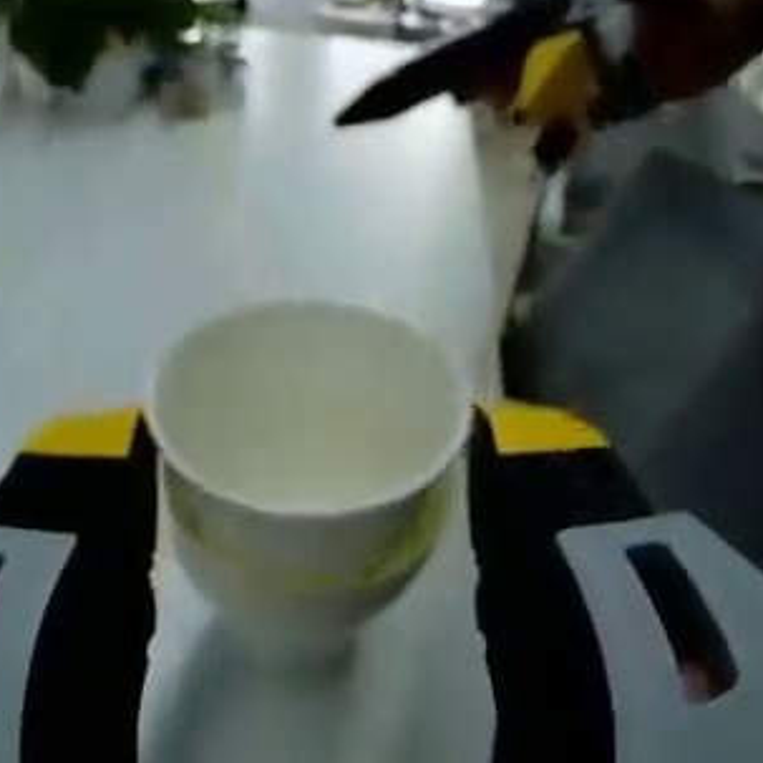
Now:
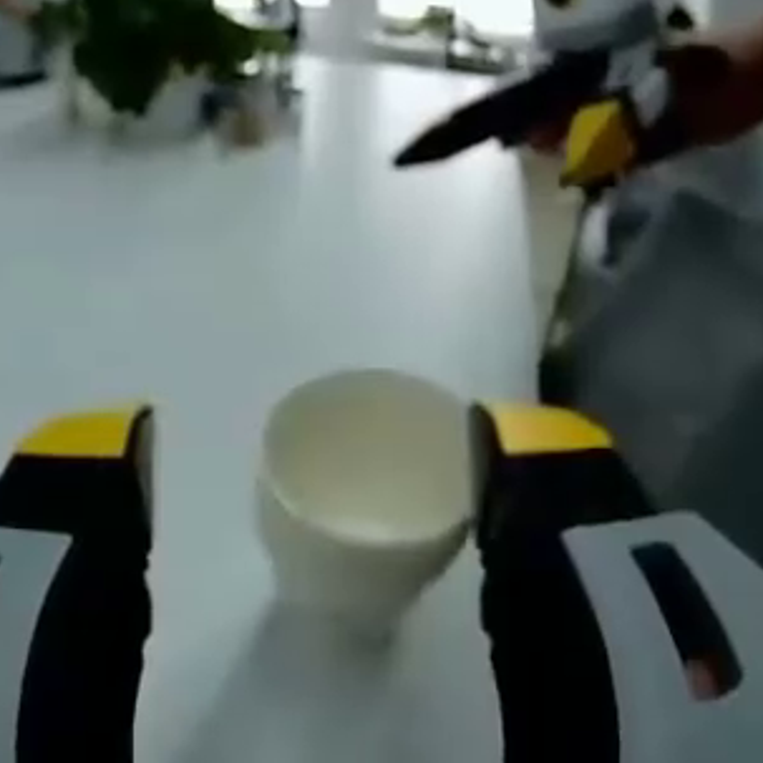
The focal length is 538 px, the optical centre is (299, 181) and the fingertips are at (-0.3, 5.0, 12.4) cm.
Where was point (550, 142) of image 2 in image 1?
[504, 96]
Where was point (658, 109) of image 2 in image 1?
[626, 43]
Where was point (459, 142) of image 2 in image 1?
[408, 97]
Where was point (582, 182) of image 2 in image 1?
[539, 129]
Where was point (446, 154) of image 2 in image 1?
[395, 112]
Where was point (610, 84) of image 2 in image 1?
[571, 18]
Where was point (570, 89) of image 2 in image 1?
[526, 37]
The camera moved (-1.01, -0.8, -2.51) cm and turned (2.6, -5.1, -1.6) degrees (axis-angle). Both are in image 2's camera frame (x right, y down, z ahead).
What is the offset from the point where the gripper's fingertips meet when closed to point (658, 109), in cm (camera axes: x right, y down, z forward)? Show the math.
Same point in image 1: (626, 43)
Lens distortion: too large to triangulate
Depth by eye ≈ 23.8 cm
Right of the camera ≈ 19.1 cm
Down from the camera ≈ -3.8 cm
From the fingertips = (right, down, depth) - fingertips = (19.1, -3.8, 23.8) - (-0.3, 5.0, 12.4) = (19.4, -8.8, 11.4) cm
Would closing now pinch that exact spot? no
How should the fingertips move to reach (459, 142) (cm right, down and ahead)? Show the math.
Same point in image 1: (408, 97)
Lens distortion: small
Corrected for the turn = (408, 97) rotated by (-2.6, 5.1, 1.6) degrees = (460, 124)
Parallax in y = 124 - 142 = -18 px
Pixels from centre = 124 - 181 = -57 px
Depth = (focal length × move down - pixels from centre × move ahead) / parallax = (538 × (-0.8) - (-57) × (-2.51)) / (-18) = (-430.4 - 143.07) / (-18) = -573.47 / (-18) = 31.9 cm
Right of the camera ≈ 9.8 cm
Down from the camera ≈ -2.4 cm
From the fingertips = (right, down, depth) - fingertips = (9.8, -2.4, 31.9) - (-0.3, 5.0, 12.4) = (10.1, -7.4, 19.5) cm
Would closing now pinch that exact spot? no
